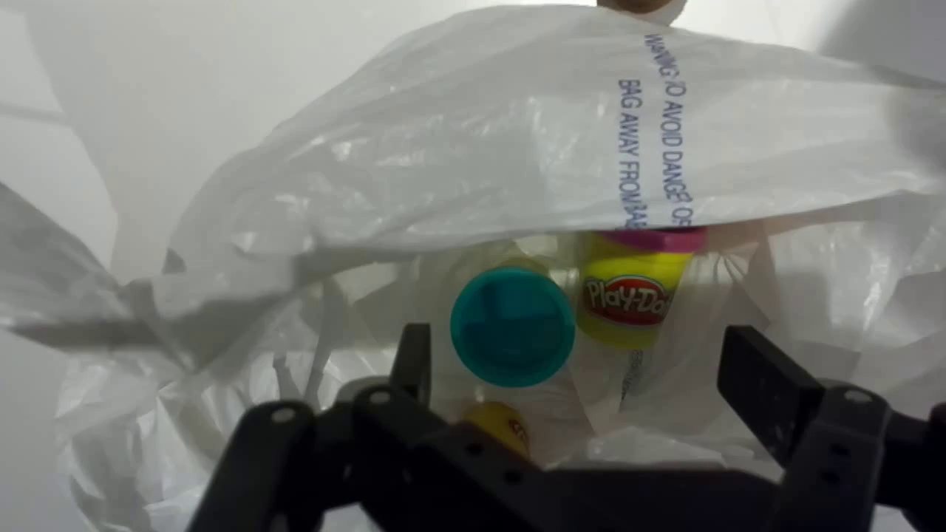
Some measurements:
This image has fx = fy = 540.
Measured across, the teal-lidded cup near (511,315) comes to 0.053m.
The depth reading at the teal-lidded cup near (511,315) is 0.232m.
